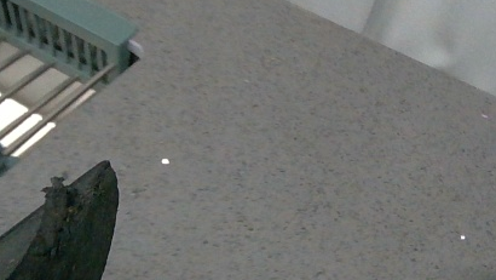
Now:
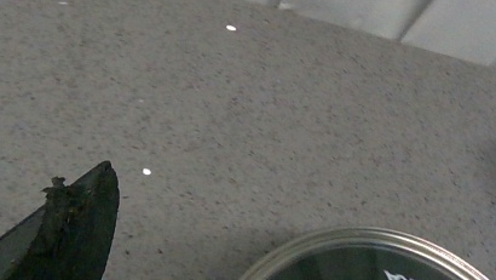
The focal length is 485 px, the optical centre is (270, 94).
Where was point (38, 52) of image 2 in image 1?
[347, 103]
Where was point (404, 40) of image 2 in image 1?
out of view
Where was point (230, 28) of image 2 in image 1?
[483, 116]
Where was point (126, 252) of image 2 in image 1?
[411, 258]
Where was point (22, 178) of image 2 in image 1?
[341, 186]
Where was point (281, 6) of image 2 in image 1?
out of view
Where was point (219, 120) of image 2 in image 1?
[476, 184]
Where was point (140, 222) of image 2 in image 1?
[421, 240]
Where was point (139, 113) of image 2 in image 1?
[417, 163]
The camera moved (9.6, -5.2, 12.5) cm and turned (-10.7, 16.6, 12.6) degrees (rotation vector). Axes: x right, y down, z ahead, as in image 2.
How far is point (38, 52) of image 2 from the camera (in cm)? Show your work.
In image 1: (347, 103)
Lens distortion: small
Corrected for the turn = (347, 103) rotated by (10.7, -16.6, -12.6) degrees = (196, 10)
Shift in x = 196 - 38 = 158 px
Pixels from centre = 196 - 270 = -74 px
Depth = (focal length · move right - pixels from centre · move ahead) / shift = (485 · 9.6 - (-74) · 12.5) / 158 = (4656 - (-925)) / 158 = 5581 / 158 = 35.3 cm
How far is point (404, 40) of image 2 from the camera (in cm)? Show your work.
In image 1: out of view, so can't triangulate
Estimated depth ≈ 47.1 cm
